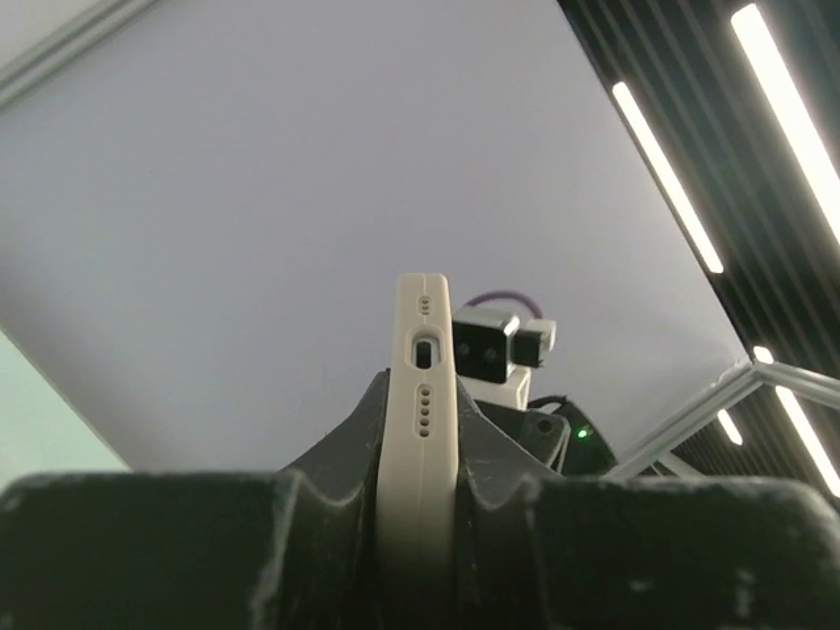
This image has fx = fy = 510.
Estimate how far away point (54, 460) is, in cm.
62.7
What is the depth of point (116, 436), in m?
0.806
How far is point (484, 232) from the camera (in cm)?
84.0
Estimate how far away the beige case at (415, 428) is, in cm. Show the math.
Actual size ≈ 1.3 cm
Opposite edges: (384, 427), (457, 431)
Size in pixels = √((457 - 384)² + (431 - 427)²) = 73 px
Distance = focal length · actual size / size in pixels = 510 · 1.3 / 73 = 9.1 cm
